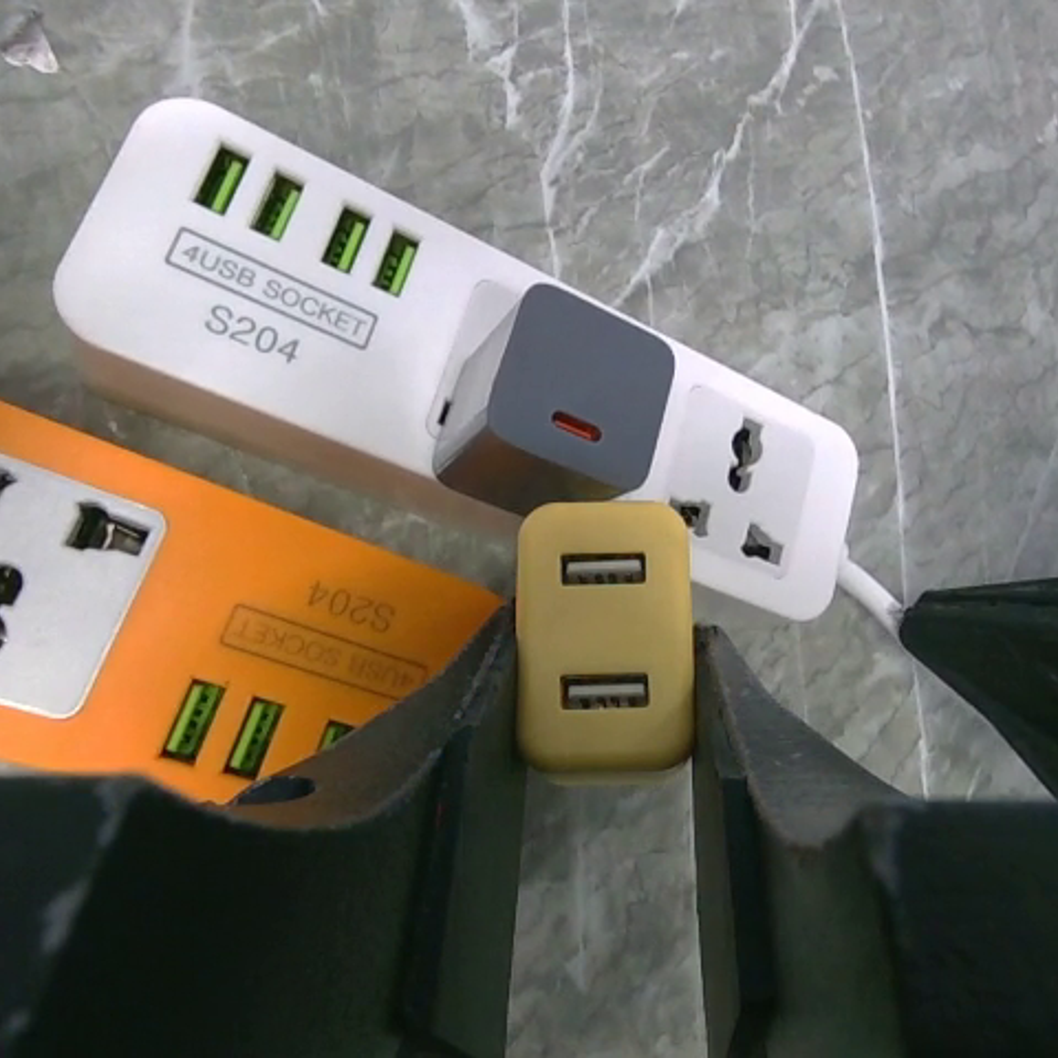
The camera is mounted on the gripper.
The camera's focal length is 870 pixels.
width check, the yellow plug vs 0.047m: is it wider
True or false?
false
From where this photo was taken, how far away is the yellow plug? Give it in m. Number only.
0.128
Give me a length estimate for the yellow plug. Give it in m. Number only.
0.039
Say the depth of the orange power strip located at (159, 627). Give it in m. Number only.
0.133
